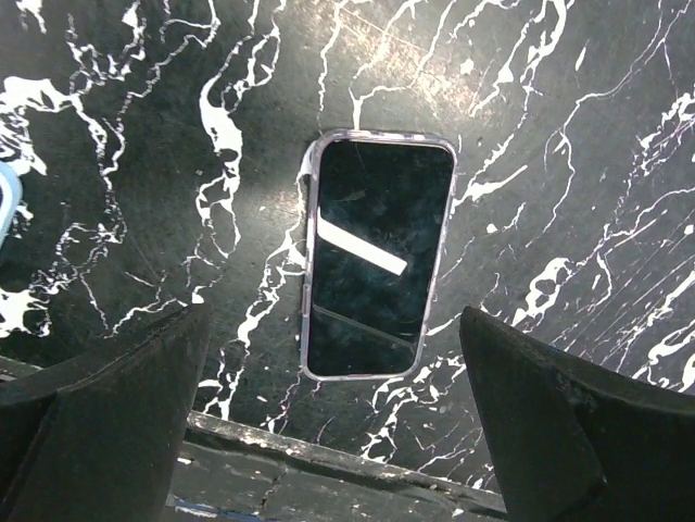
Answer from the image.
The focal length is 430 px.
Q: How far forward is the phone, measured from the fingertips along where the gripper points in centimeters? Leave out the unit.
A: 7.4
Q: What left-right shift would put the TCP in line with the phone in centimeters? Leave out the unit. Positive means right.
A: +2.1
